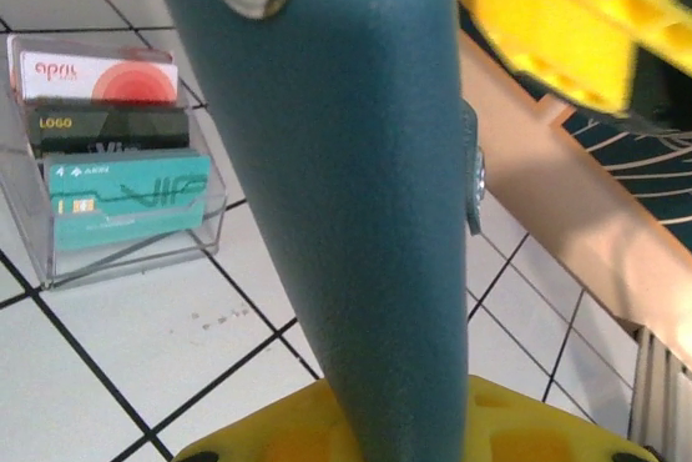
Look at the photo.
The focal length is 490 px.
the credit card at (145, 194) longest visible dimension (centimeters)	8.9
